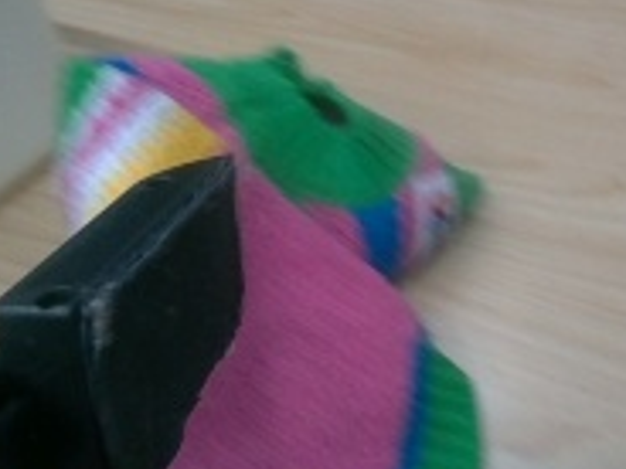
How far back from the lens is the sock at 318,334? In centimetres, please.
19.3 cm.
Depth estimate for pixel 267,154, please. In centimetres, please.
About 21.0 cm from the camera.
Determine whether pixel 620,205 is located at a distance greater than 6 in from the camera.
yep
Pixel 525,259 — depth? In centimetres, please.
The depth is 23.7 cm.
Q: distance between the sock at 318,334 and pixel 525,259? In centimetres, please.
Just about 8.3 cm.
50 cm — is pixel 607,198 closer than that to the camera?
yep
